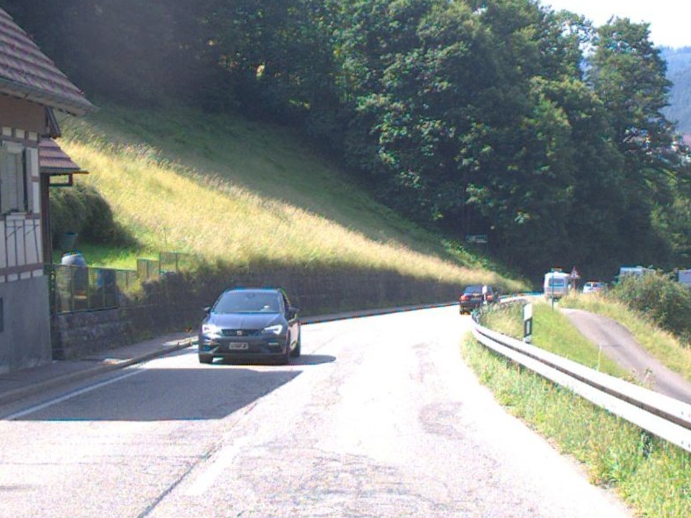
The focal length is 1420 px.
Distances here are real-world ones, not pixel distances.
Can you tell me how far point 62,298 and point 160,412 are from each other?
10.7 meters

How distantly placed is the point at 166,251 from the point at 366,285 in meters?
29.9

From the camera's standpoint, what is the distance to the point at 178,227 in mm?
50142

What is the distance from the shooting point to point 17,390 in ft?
63.7

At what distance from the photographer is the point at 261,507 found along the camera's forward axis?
9852mm

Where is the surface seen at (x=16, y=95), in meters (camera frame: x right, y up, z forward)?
(-4.84, 2.28, 20.98)

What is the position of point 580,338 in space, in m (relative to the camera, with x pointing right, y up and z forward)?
(10.38, -3.37, 62.40)

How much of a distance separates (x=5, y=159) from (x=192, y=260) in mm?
24153

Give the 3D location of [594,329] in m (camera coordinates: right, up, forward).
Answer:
(13.18, -3.59, 74.64)

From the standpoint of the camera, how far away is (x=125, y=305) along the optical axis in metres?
34.9

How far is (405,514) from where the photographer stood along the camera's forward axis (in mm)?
9617

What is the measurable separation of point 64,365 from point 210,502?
15.2 meters

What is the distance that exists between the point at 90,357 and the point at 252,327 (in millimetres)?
3383

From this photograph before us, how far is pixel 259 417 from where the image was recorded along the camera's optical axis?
16.5 m

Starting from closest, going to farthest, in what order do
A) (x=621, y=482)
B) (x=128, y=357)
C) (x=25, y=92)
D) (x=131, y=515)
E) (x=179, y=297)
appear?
(x=131, y=515), (x=621, y=482), (x=25, y=92), (x=128, y=357), (x=179, y=297)

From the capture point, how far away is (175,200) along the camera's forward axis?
6194cm

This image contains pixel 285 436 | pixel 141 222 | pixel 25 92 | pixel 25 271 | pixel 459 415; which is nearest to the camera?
pixel 285 436

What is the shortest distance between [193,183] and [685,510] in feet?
211

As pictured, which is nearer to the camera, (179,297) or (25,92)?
(25,92)

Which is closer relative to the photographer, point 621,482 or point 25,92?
point 621,482

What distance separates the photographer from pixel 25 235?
78.1ft

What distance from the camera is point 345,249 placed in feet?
229

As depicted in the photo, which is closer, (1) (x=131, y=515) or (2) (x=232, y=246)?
(1) (x=131, y=515)
